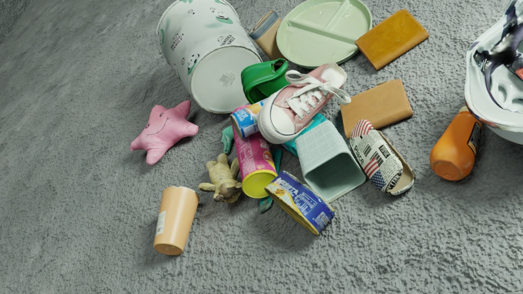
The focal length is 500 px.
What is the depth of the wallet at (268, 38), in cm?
124.5
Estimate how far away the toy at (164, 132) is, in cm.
127.6
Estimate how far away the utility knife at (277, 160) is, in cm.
100.5
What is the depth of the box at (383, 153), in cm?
86.0
